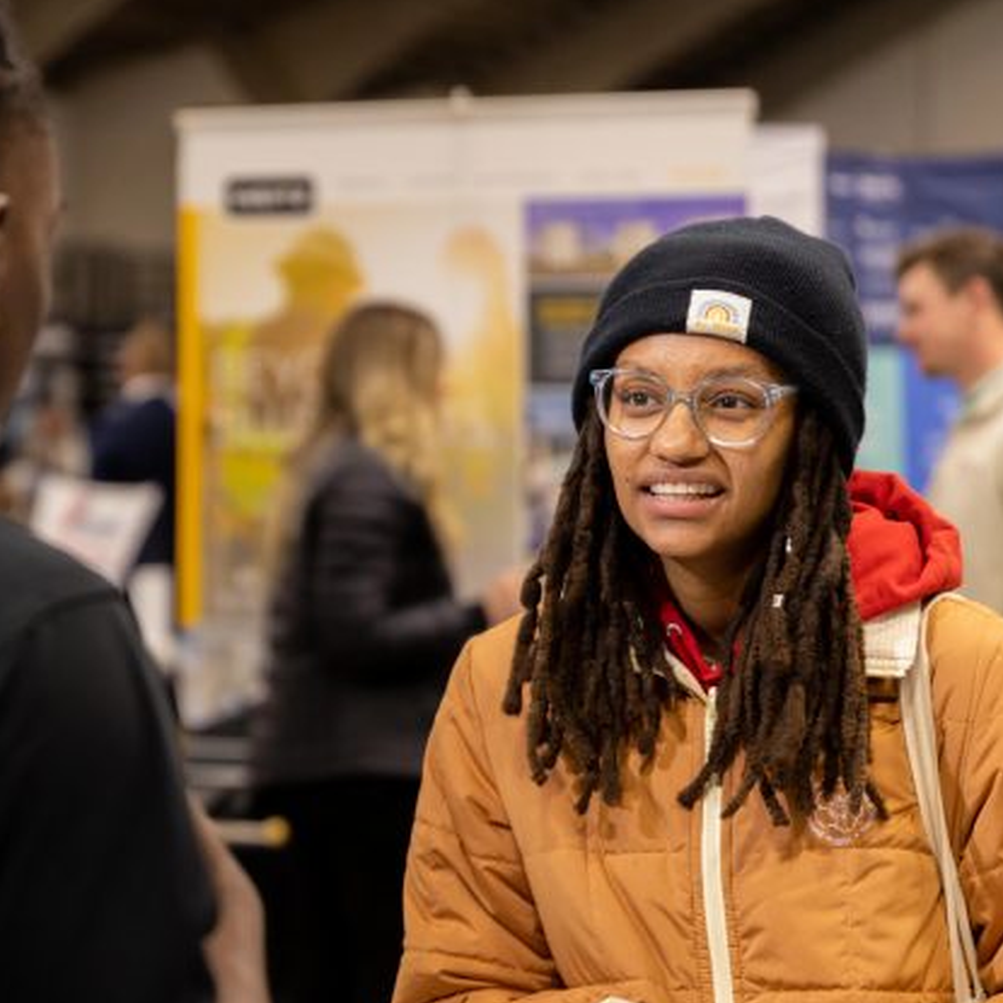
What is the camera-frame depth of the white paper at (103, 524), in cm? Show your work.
Edges: (36, 487), (145, 541)
True size across the line of sight: about 29.6 cm
Size in the image = sqrt((145 - 36)^2 + (541 - 487)^2) = 122 px
Focal length: about 2760 px
Distance = focal length * true size / size in the image = 2760 * 29.6 / 122 = 669.6 cm
